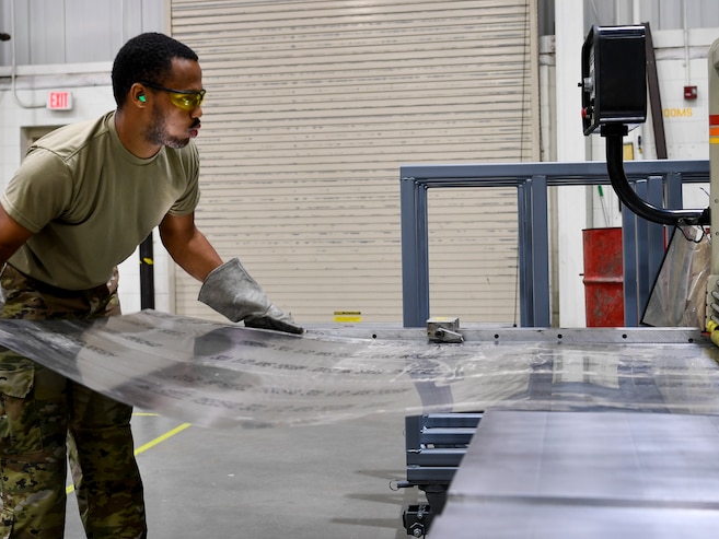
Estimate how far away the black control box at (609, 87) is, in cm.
249.2
